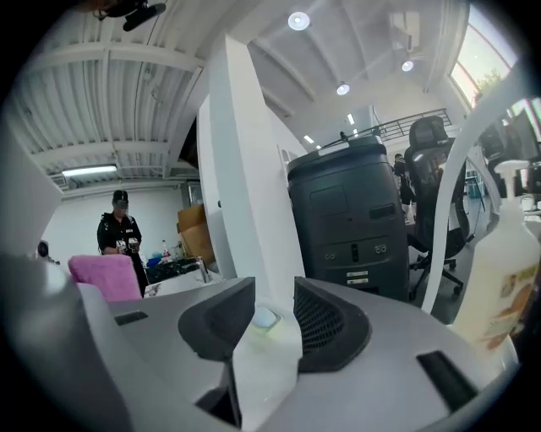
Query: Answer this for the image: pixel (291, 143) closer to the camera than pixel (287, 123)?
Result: Yes.
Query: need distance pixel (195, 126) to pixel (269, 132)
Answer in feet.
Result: Approx. 6.3 ft.
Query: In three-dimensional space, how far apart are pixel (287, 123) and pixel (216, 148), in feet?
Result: Approx. 19.7 ft.
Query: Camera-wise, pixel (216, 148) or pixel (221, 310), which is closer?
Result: Pixel (221, 310).
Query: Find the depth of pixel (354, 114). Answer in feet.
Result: Approx. 12.5 ft.
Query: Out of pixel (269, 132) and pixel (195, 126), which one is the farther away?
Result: Pixel (195, 126).
